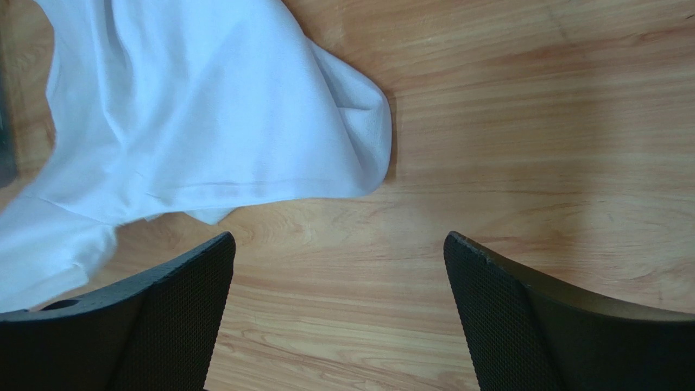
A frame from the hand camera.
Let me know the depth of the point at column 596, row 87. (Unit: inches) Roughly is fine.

6

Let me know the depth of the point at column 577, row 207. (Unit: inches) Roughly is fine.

7

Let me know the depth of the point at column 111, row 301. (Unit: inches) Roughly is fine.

3

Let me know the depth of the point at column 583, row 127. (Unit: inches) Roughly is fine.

6

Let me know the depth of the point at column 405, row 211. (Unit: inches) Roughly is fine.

8

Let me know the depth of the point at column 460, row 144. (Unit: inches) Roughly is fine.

7

